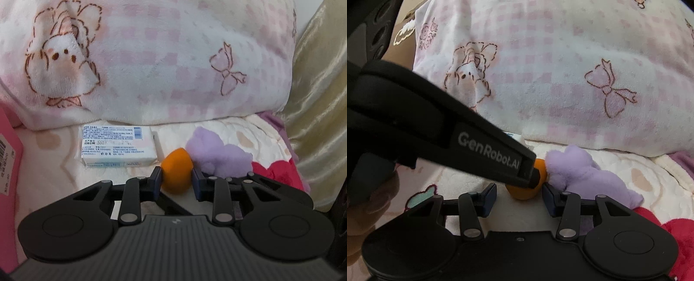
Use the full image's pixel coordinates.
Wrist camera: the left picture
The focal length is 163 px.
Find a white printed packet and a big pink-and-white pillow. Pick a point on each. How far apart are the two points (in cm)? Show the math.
White printed packet: pixel (117, 149), depth ≈ 15.4 cm
Big pink-and-white pillow: pixel (162, 65), depth ≈ 17.1 cm
Gap in the image plane ≈ 10.3 cm
Depth gap = 17.1 - 15.4 = 1.7 cm
Total distance = √(gap in the image plane² + depth gap²) = √(10.3² + 1.7²) = 10.4 cm
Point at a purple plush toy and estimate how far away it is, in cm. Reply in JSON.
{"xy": [217, 153], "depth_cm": 17.4}
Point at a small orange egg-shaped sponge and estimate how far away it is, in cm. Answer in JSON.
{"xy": [176, 171], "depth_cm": 14.7}
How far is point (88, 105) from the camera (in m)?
0.157
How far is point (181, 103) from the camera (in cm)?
20.9
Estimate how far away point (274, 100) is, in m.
0.275
